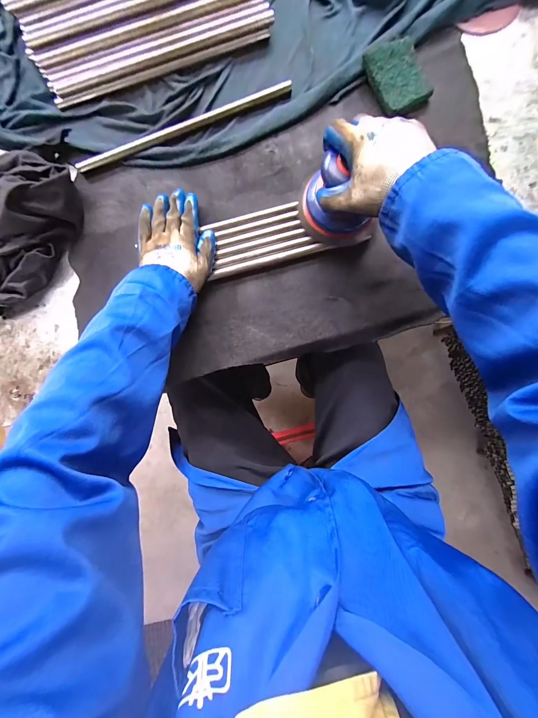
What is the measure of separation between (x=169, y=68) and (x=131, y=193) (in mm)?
210

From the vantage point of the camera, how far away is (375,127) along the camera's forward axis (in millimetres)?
285

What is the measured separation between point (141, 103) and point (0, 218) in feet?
0.896

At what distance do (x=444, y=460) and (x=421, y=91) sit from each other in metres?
1.128

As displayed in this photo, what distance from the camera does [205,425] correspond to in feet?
1.582

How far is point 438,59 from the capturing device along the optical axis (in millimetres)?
414

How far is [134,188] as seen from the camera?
0.439 m

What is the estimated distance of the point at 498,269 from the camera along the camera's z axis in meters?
0.234

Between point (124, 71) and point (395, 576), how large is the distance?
0.739m

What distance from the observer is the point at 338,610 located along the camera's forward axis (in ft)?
0.607

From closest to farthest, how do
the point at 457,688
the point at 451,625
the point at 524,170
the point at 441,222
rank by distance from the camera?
the point at 457,688
the point at 451,625
the point at 441,222
the point at 524,170

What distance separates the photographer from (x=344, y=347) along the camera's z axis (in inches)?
16.29

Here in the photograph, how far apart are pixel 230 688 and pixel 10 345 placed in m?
0.505

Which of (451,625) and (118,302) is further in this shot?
(118,302)

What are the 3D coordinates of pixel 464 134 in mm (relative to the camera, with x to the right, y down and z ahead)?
(290, -333, 415)

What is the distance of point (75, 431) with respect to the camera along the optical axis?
9.38 inches

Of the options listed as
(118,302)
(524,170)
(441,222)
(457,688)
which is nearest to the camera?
(457,688)

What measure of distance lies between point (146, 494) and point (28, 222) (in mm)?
1052

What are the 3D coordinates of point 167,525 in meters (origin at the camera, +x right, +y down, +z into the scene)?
(-0.390, 0.640, 1.073)

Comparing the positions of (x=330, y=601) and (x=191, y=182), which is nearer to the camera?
(x=330, y=601)

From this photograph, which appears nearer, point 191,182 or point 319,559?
point 319,559

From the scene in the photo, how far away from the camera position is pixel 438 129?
16.42 inches

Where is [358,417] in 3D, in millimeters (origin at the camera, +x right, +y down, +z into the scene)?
(144, 93, 448)
